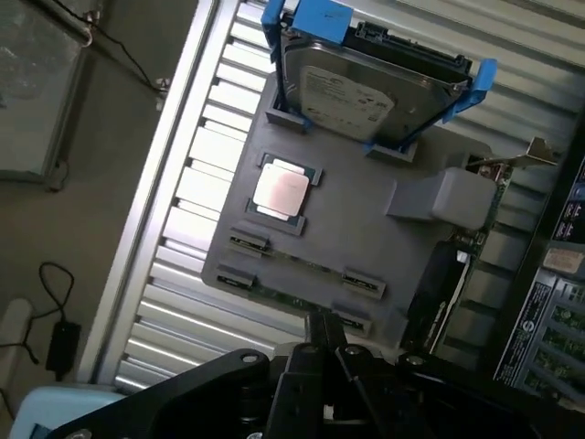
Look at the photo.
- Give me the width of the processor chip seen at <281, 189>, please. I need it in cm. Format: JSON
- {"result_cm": 4.2}
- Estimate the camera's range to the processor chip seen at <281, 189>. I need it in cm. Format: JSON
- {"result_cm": 31.7}
